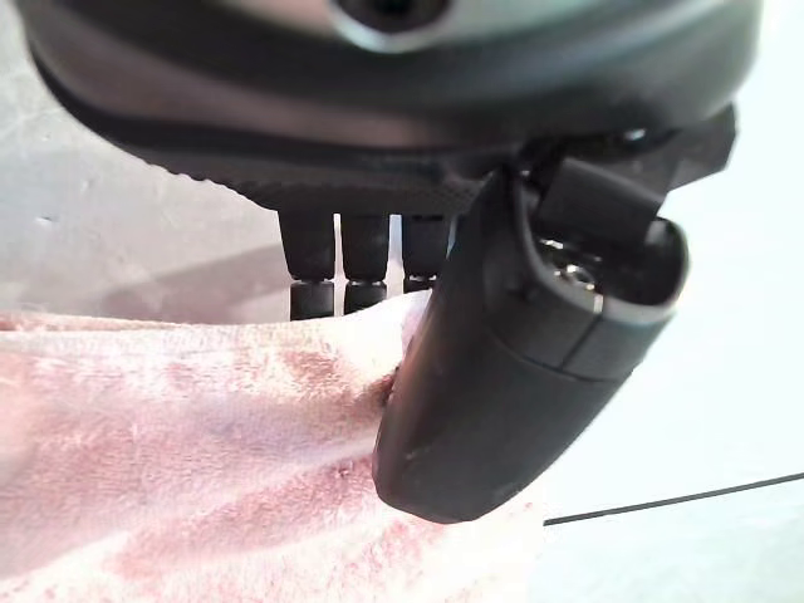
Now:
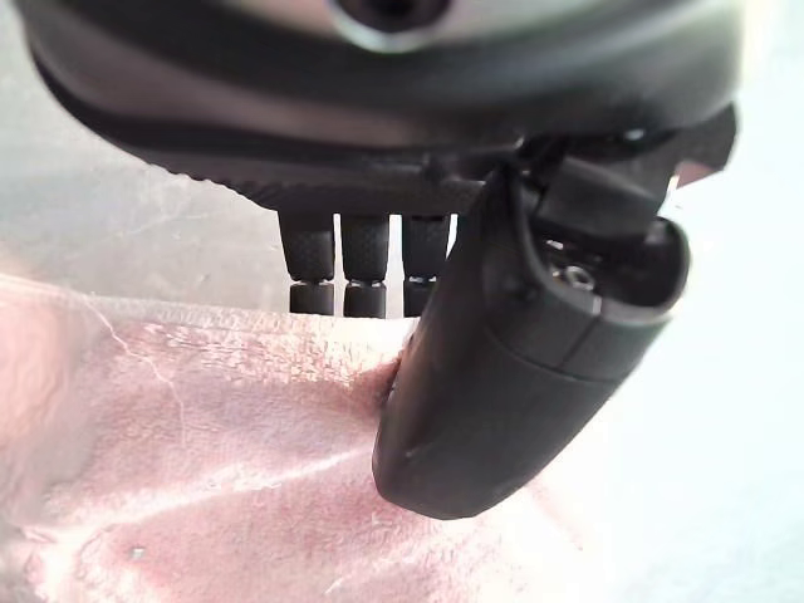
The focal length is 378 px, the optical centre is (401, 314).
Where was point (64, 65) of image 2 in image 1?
on the gripper
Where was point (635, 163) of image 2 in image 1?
on the gripper
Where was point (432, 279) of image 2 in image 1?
moved
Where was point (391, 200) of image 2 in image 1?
on the gripper
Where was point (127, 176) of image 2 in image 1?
on the gripper
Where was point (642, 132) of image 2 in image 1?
on the gripper
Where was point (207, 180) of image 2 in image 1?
on the gripper
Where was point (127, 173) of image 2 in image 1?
on the gripper
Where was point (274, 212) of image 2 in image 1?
on the gripper
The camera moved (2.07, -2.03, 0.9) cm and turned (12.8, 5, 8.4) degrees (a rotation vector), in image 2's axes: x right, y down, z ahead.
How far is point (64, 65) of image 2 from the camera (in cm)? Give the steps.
Same point in image 1: it moves with the camera, so can't triangulate
Depth ≈ 4.2 cm
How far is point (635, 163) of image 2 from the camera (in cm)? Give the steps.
Same point in image 1: it moves with the camera, so can't triangulate
Depth ≈ 5.7 cm
